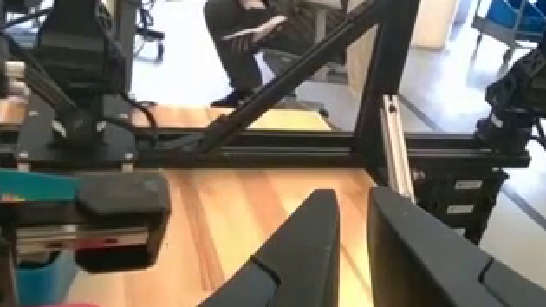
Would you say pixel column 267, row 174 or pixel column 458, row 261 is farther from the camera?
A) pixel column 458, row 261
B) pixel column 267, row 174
B
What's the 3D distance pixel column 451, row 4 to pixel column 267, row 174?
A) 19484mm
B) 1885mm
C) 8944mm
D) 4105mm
D
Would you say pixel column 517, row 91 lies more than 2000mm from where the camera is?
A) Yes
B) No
B
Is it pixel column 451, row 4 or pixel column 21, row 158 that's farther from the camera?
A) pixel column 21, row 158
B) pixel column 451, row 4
B
